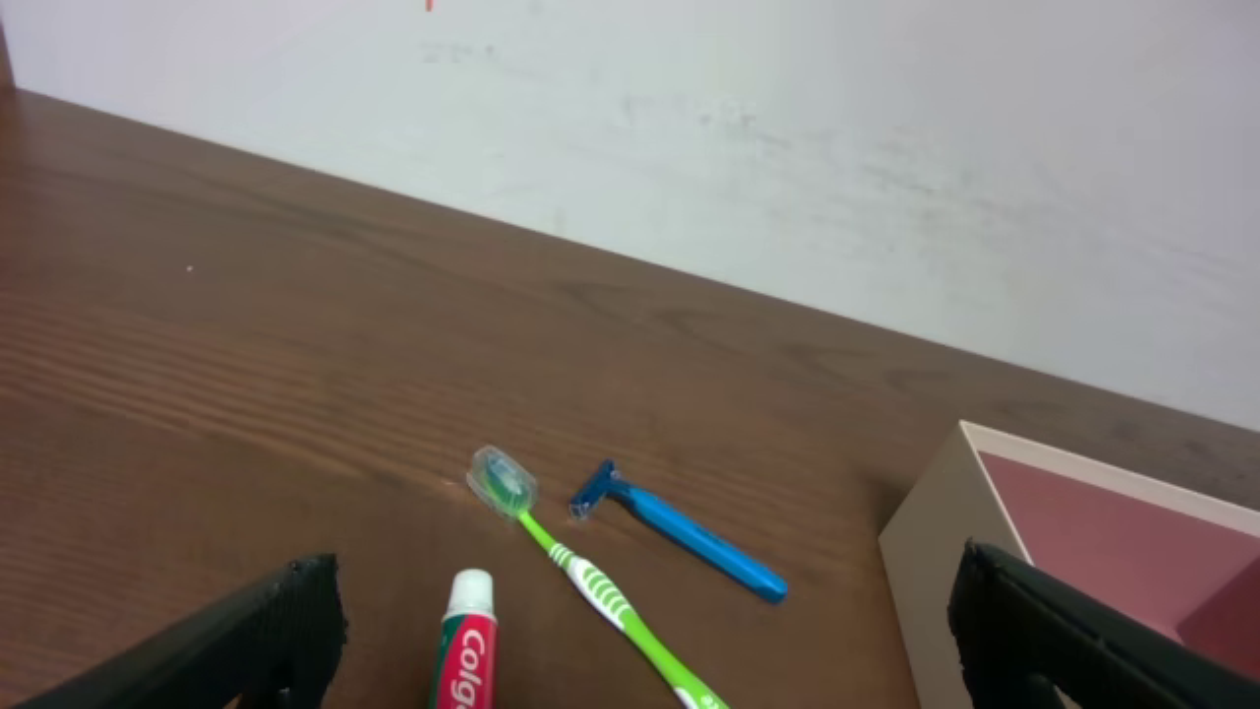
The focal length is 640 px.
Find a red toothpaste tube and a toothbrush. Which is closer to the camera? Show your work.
Red toothpaste tube: at (469, 627), depth ≈ 23.8 cm
Toothbrush: at (504, 485), depth ≈ 31.4 cm
Comparison: 23.8 < 31.4
Answer: red toothpaste tube
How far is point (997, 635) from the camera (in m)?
0.084
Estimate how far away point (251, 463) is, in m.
0.300
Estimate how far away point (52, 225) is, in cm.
41.4
